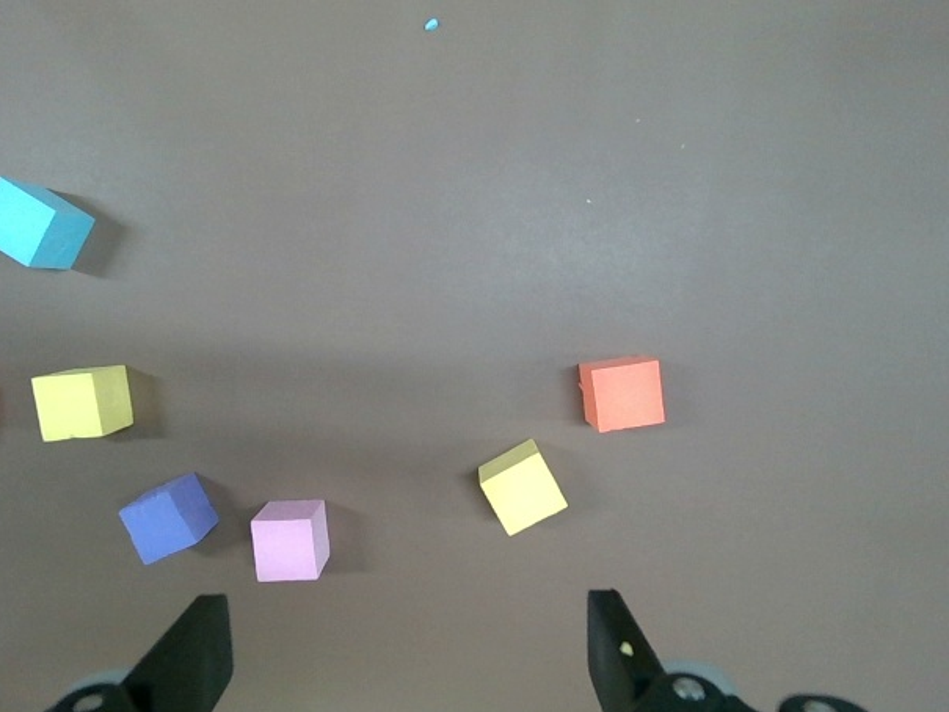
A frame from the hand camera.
### If a gripper meant to grasp the leftmost of the purple block at (287, 529) or the orange block at (623, 388) in the image slipped onto the other one, which did it end up grasping?
the orange block

### Scanning the image from left to right, would you reach the purple block at (287, 529) after or before the gripper?
before

